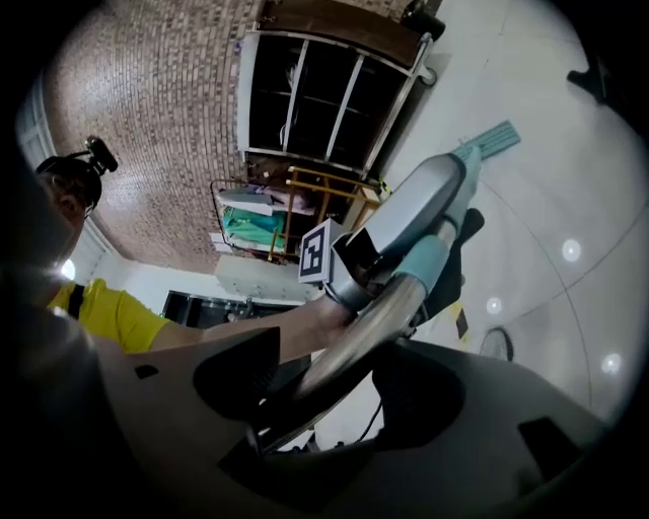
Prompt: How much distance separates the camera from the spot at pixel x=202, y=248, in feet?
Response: 7.6

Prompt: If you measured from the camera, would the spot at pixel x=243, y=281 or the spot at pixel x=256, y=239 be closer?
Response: spot at pixel x=256, y=239

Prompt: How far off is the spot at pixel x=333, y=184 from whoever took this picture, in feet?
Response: 3.6

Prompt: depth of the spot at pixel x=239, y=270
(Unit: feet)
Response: 8.0

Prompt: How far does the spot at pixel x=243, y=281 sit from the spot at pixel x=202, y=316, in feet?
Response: 5.0

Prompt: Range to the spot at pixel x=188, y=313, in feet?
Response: 8.1

